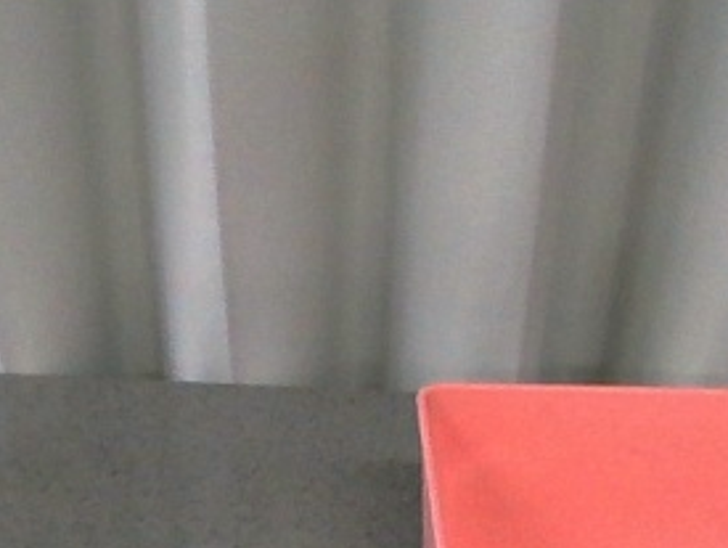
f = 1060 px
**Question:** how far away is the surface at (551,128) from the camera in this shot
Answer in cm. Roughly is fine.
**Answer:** About 63 centimetres from the camera.

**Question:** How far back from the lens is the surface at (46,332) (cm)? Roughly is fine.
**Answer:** The depth is 72 centimetres.

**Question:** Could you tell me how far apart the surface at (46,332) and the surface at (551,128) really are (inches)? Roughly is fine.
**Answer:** Straight line: 14 inches.

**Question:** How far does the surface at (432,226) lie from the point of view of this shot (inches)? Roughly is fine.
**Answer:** Close to 26 inches.

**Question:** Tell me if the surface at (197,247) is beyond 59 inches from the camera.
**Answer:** nope

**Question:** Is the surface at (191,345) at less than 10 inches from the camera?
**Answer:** nope

